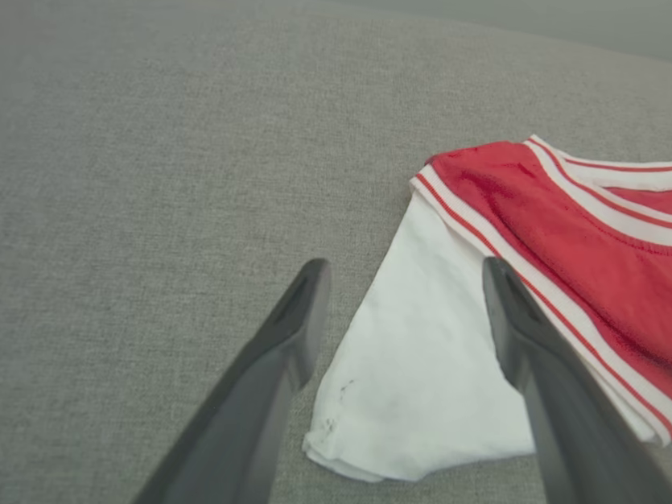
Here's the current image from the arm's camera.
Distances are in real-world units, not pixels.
the point at column 379, row 429 / the point at column 141, row 359 distance: 9 cm
spatial distance the point at column 41, row 84 to the point at column 421, row 121: 22 cm
the point at column 396, row 86 depth: 26 cm
the point at column 150, row 283 distance to camera: 18 cm
the point at column 421, row 121 or the point at column 469, row 66 nearer camera: The point at column 421, row 121
